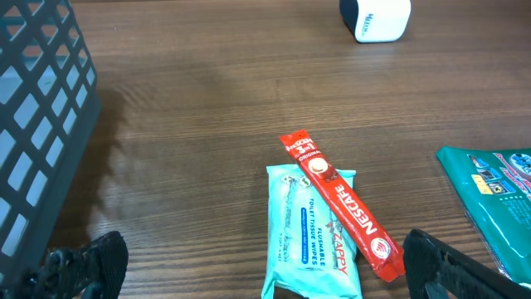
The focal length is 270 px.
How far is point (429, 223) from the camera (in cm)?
25.0
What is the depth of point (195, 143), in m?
0.30
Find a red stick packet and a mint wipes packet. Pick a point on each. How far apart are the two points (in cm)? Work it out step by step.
Red stick packet: pixel (382, 252), depth ≈ 19.8 cm
Mint wipes packet: pixel (312, 269), depth ≈ 18.8 cm
Offset across the image ≈ 5.4 cm
Depth offset = 19.8 - 18.8 = 1.0 cm
Total distance = √(offset across the image² + depth offset²) = √(5.4² + 1.0²) = 5.5 cm
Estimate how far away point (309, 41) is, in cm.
44.8
